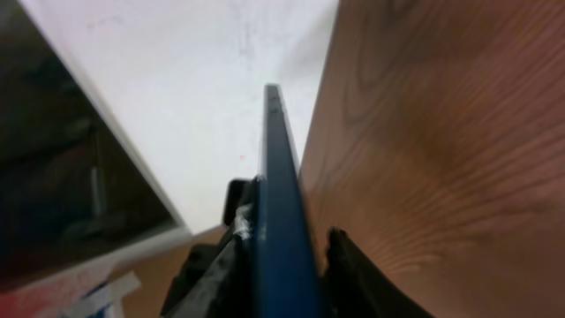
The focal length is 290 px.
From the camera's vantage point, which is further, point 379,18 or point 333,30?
point 333,30

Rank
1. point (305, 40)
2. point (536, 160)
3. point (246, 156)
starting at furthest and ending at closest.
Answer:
point (246, 156) > point (305, 40) > point (536, 160)

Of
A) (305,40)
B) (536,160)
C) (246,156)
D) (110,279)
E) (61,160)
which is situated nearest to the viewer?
(536,160)

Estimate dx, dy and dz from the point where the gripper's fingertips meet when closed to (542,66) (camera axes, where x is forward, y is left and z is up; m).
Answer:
(0.120, -0.199, 0.104)

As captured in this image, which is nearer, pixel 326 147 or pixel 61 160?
pixel 326 147

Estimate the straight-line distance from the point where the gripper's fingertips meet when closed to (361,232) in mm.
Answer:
531

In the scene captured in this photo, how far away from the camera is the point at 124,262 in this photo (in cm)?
82.8

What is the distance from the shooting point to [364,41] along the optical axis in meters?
0.389

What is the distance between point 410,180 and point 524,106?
179 mm

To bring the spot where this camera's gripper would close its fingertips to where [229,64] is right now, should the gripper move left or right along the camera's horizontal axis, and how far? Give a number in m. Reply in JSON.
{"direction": "left", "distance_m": 0.074}

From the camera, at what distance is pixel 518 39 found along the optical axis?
0.223 meters

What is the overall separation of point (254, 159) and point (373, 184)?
29.0cm

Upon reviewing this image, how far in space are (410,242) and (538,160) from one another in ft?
0.793

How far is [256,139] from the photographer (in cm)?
60.9

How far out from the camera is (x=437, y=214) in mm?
367

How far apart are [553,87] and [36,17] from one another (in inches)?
18.70

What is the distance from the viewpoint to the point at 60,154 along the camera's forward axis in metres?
0.937

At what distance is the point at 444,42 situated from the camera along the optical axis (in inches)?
11.07

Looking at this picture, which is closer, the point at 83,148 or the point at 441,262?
the point at 441,262

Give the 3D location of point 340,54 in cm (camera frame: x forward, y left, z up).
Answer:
(44.9, -9.5, 16.2)

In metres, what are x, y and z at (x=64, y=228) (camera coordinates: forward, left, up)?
(0.853, 0.647, -0.213)

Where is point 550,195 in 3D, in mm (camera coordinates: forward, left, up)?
(238, -228, -32)

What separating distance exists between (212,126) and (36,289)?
0.746 m

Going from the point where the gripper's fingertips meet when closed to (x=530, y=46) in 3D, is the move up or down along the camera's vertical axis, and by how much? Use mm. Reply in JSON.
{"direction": "up", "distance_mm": 120}

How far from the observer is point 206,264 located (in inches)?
6.74

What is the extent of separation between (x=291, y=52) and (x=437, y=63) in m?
0.223

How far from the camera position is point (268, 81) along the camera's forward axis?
484mm
